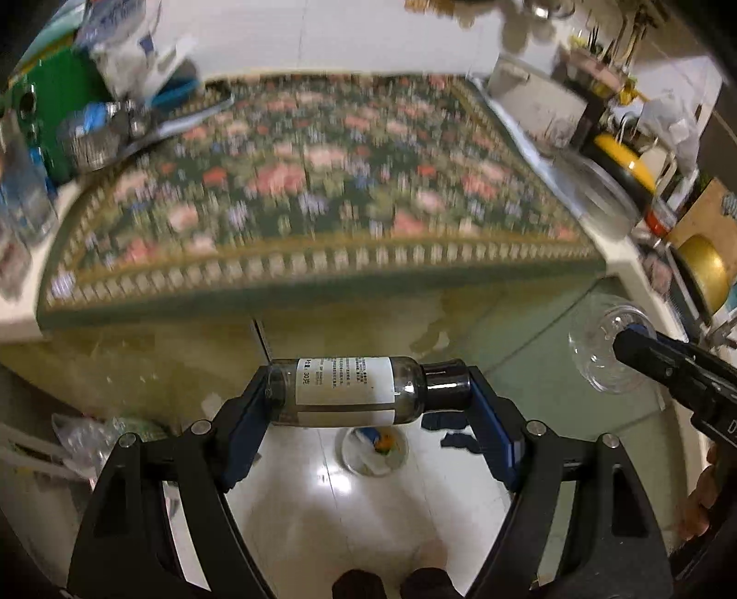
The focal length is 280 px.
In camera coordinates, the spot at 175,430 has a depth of 636 mm.
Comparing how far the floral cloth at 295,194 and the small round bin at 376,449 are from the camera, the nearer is the floral cloth.
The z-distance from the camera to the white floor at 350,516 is 661 mm.
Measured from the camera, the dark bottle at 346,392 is 95 mm away.
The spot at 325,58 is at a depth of 447 mm.
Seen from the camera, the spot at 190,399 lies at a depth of 447 mm.
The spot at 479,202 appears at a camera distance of 313 mm.
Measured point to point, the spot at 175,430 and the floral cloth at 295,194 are 809 mm apart.
